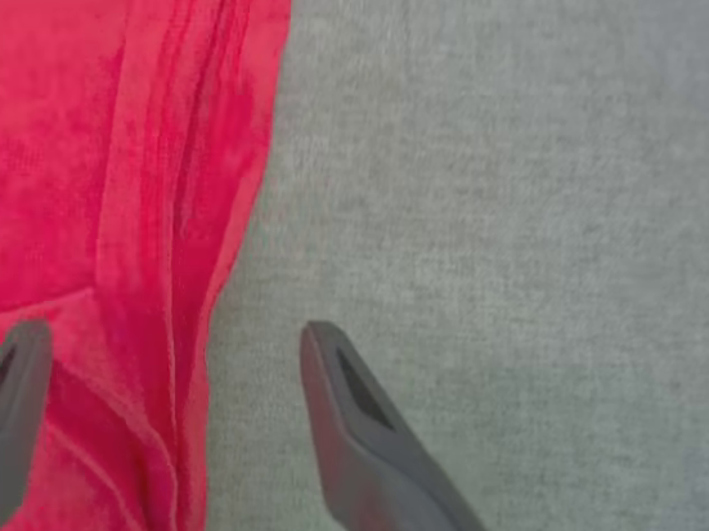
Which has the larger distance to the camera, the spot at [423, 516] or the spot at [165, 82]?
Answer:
the spot at [165, 82]
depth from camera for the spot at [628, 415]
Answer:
around 17.5 cm
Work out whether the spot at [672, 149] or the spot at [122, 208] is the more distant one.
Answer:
the spot at [672, 149]
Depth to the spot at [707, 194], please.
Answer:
around 18.9 cm
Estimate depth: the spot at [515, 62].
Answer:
around 18.9 cm
